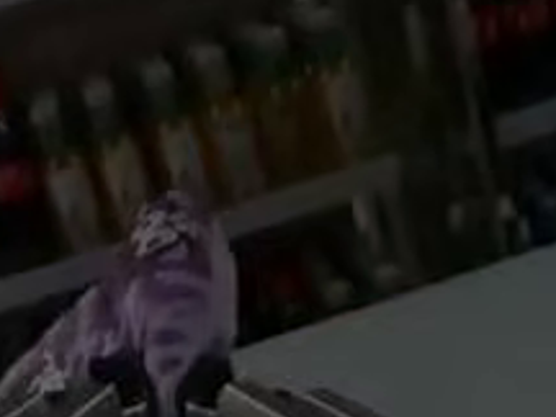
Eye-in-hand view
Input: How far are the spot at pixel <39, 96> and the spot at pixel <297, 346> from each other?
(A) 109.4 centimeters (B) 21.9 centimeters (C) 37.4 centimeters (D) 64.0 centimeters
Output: D
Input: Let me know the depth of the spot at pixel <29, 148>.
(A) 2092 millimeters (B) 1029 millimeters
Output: B
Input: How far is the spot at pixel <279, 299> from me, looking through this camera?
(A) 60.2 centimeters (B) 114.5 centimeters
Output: B
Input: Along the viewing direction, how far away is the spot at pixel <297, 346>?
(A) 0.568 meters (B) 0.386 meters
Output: A
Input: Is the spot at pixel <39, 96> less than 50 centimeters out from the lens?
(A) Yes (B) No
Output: B
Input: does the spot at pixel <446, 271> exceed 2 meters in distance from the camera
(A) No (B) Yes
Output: A
